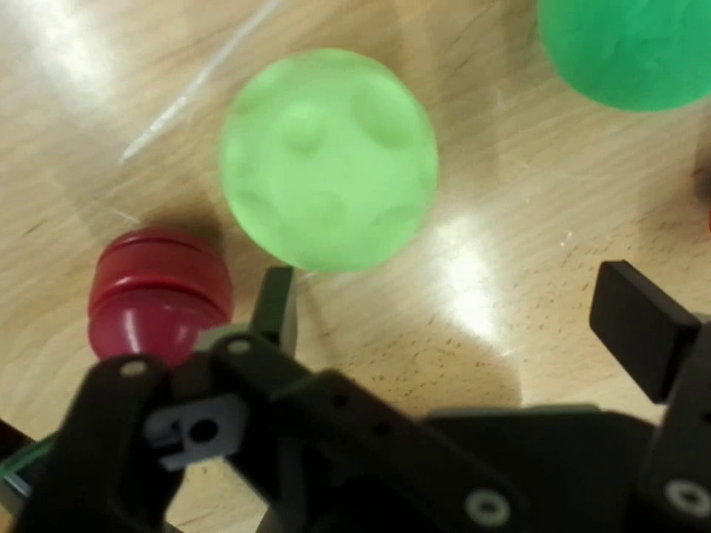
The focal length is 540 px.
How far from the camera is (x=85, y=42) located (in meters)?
0.179

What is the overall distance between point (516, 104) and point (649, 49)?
0.070m

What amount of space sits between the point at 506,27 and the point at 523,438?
13.9 centimetres

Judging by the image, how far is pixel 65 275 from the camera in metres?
0.232

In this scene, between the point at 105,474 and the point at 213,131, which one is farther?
the point at 213,131

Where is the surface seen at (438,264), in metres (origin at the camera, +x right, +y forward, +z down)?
(0.035, 0.229, -0.001)

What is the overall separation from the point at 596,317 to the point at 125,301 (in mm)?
149

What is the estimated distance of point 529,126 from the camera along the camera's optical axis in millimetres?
194

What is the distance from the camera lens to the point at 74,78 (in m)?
0.186

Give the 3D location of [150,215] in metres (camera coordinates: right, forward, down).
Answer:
(-0.080, 0.216, -0.020)

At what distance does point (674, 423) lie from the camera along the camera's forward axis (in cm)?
7.9

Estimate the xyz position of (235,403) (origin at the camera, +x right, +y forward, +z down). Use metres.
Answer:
(-0.023, 0.105, 0.026)

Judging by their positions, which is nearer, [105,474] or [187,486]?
[105,474]

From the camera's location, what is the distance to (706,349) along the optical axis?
4.04 inches

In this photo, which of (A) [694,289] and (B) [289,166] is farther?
(A) [694,289]

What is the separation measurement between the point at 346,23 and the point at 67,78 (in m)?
0.096

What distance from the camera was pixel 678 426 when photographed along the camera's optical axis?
78 mm

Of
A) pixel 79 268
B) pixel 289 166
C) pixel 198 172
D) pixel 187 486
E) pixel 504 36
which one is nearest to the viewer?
pixel 289 166

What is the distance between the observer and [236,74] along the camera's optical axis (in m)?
0.184

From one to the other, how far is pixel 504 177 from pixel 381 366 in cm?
11.0

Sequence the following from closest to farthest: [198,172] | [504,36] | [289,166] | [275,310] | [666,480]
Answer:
[666,480] < [275,310] < [289,166] < [504,36] < [198,172]

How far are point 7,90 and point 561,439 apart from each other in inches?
7.99

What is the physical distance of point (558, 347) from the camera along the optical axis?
0.842ft
